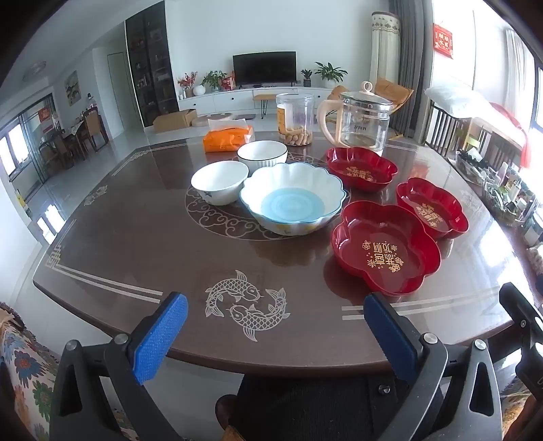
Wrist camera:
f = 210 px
**Question:** which one's actually smaller, the plain white bowl at [219, 183] or the scalloped blue-rimmed bowl at [293, 199]?
**Answer:** the plain white bowl

**Question:** So if the scalloped blue-rimmed bowl at [293, 199] were to go to where the plain white bowl at [219, 183] is, what's that move in the camera's left/right, up/down and forward/back?
**Answer:** left: 14.7 cm / up: 4.2 cm / forward: 2.7 cm

